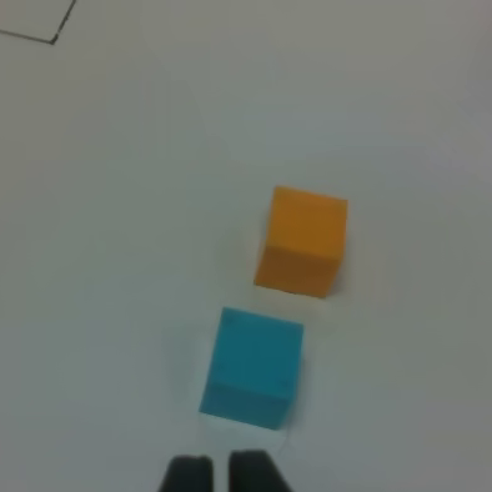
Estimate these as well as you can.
Find the true width of the matte light blue cube. Give it in centimetres. Leave out the unit. -> 4.0
Compute the depth of the orange block in camera coordinates. Give it in centimetres. Leave out the unit. -> 38.3
I'm about to grab the orange block. How wide is it? Give it in centimetres. Leave out the unit. -> 4.0
